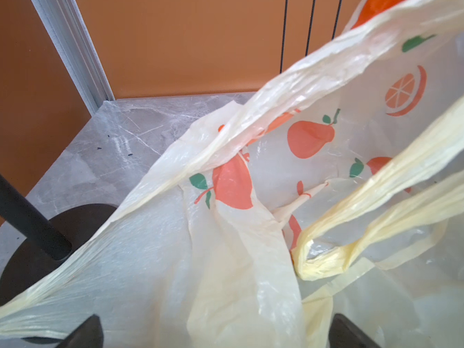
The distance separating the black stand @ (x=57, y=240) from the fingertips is 6.1 inches.
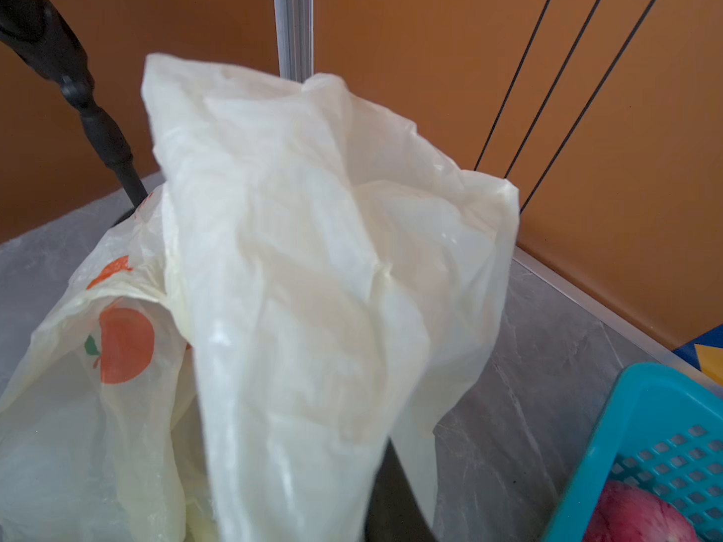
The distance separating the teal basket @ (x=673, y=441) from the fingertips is 11.0 inches.
